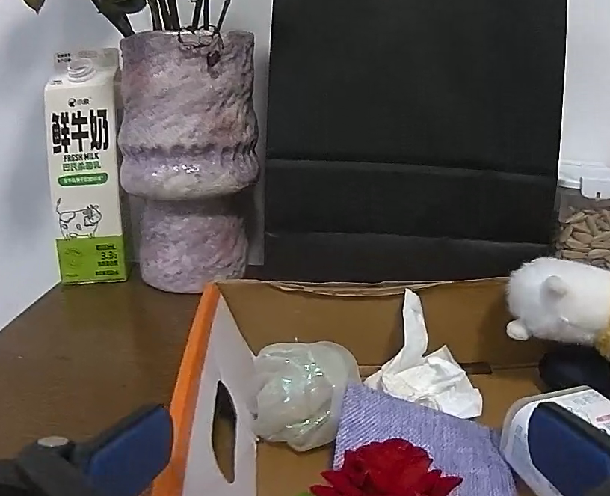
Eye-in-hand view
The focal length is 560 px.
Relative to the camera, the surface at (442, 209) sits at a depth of 48 cm.
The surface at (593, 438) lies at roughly 10 cm from the camera.
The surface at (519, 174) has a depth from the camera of 46 cm.
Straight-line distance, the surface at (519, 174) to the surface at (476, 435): 26 cm.
